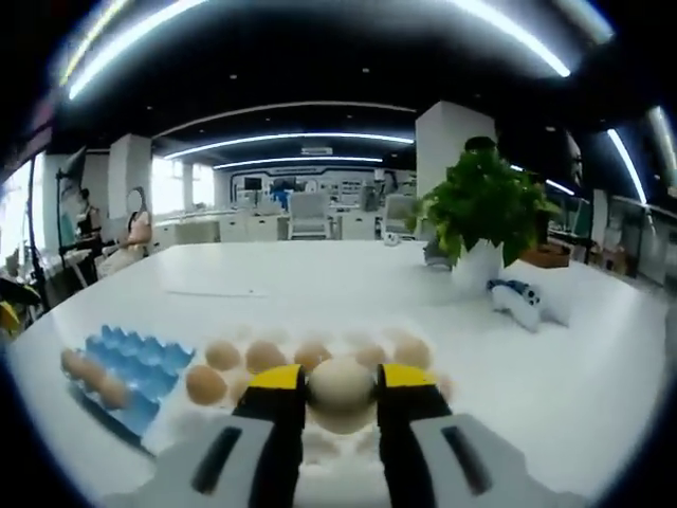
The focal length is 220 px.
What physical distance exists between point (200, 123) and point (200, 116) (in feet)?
0.719

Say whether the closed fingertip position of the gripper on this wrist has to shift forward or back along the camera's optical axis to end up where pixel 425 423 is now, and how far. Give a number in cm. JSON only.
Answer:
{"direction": "back", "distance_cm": 7.6}

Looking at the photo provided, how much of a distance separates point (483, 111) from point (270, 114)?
3.730m

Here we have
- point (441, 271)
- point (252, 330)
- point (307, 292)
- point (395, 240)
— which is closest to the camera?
point (252, 330)

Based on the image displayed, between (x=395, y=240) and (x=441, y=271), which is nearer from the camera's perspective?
(x=441, y=271)

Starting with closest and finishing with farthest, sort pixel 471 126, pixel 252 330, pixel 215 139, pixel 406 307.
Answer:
pixel 252 330, pixel 406 307, pixel 471 126, pixel 215 139

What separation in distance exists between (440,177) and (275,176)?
15.146 ft

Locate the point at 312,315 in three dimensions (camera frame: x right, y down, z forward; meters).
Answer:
(-0.049, 0.092, 0.371)

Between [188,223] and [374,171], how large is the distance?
4.986 meters

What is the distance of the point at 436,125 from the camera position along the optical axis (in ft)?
8.458

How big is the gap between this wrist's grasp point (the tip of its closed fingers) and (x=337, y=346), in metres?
0.101

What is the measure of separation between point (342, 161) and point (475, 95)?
4.189m

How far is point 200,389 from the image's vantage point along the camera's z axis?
0.146 m

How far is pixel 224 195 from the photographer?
586.2 centimetres

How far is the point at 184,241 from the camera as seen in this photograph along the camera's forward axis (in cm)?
258.8

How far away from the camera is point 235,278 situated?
0.531m

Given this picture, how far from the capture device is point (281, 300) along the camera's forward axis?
42.7 cm

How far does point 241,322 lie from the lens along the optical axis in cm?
33.8

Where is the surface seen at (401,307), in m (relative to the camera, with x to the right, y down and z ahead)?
(0.112, 0.085, 0.399)

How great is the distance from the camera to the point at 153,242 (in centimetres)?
242.6

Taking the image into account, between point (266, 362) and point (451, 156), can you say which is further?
point (451, 156)

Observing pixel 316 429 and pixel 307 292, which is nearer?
pixel 316 429

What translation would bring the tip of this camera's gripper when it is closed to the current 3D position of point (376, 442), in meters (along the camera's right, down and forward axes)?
(0.014, 0.078, -0.006)

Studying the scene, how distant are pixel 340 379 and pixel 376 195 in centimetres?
333.4

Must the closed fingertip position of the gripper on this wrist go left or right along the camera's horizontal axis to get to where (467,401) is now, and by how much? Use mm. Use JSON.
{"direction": "right", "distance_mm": 124}

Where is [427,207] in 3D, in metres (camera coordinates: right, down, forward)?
(0.234, -0.146, 0.555)

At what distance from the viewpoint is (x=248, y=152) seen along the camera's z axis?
534.2 centimetres
